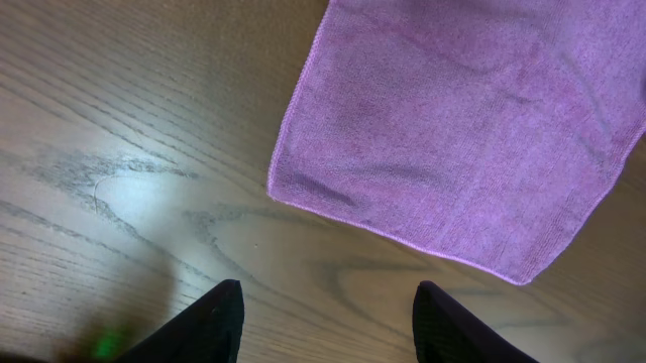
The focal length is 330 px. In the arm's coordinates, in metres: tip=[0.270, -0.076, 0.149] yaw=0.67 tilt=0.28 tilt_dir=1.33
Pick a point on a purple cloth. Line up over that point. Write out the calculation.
Purple cloth: at (465, 120)
Going straight down, the gripper lands at: (276, 167)
Gap right in the picture ≈ 0.153 m
Gap up in the picture ≈ 0.033 m
Picture right, in the arm's axes = (cos(yaw), sin(yaw)) = (cos(0.67), sin(0.67)) = (0.784, 0.621)
Picture up, in the arm's axes = (-sin(yaw), cos(yaw)) = (-0.621, 0.784)
Move = gap right * picture right + gap up * picture up = 0.153 * (0.784, 0.621) + 0.033 * (-0.621, 0.784) = (0.099, 0.121) m
New position = tip + move = (0.270, -0.076) + (0.099, 0.121) = (0.369, 0.045) m
Distance to move = sqrt(0.099^2 + 0.121^2) = 0.156 m
Lined up before moving (within 0.02 m)? 0.156 >= 0.02, so no
